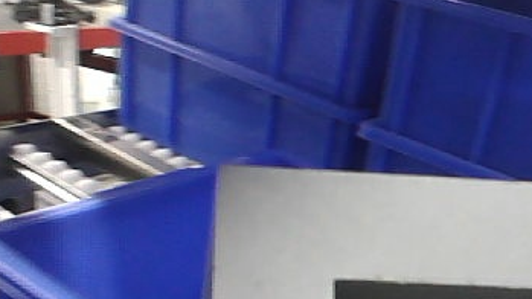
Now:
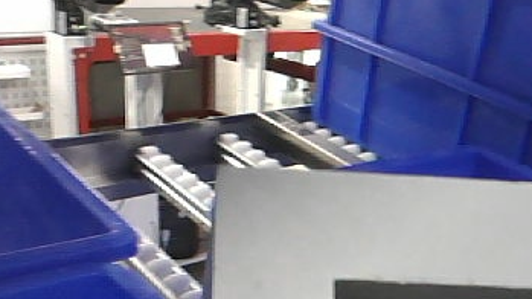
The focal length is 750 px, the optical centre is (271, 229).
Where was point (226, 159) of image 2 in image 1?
[21, 173]
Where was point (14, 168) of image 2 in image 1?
out of view
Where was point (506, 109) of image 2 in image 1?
[310, 107]
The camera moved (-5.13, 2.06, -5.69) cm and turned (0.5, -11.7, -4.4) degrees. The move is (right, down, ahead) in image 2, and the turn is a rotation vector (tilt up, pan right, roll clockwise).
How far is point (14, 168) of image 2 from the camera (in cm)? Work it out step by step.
In image 1: out of view, so can't triangulate
Depth ≈ 67.1 cm
